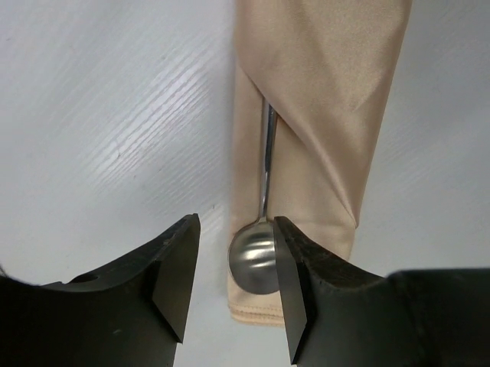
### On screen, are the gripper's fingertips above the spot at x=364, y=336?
yep

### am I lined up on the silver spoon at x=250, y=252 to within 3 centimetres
nope

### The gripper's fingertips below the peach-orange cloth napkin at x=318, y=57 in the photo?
yep

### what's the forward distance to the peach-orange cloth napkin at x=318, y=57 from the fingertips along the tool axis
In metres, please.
about 0.076 metres

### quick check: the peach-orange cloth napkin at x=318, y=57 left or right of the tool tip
right

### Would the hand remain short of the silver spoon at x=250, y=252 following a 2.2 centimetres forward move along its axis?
nope

